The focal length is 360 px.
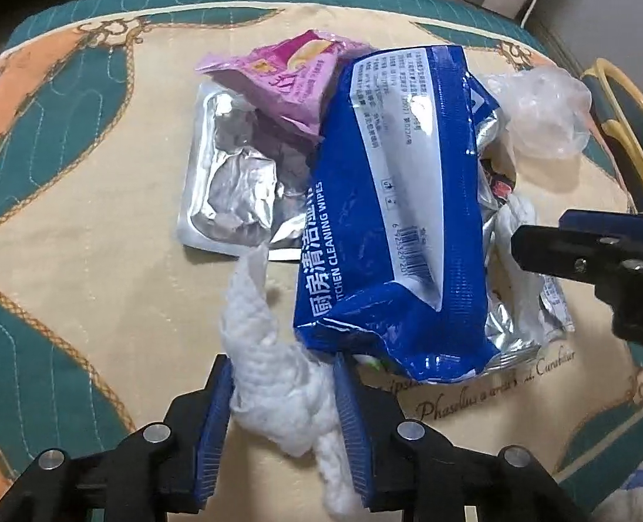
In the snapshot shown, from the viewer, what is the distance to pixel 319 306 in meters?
0.140

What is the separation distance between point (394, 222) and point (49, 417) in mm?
156

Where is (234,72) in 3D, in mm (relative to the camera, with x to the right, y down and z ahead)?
(-34, -77, 130)

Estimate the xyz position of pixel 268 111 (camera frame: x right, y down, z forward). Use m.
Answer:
(-0.021, -0.061, 0.139)

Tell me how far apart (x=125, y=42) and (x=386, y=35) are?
177mm

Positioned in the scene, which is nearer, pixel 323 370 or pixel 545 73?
pixel 323 370

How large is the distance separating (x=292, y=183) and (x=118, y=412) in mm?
121

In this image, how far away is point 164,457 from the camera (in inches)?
2.52

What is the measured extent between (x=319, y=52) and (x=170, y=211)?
4.39 inches

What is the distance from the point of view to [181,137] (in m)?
0.162

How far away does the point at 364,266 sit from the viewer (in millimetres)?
131

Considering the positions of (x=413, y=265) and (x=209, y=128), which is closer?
(x=413, y=265)

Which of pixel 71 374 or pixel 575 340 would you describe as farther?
pixel 575 340

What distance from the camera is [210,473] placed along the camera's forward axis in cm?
7.0

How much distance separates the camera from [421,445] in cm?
7.0

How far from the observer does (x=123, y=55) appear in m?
0.169

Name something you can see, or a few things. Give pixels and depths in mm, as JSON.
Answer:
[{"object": "blue wipes packet", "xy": [391, 215], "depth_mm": 127}, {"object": "crumpled white tissue", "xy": [279, 380], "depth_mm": 107}, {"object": "silver foil wrappers", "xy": [226, 180], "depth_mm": 148}]

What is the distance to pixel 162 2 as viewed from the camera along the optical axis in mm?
184
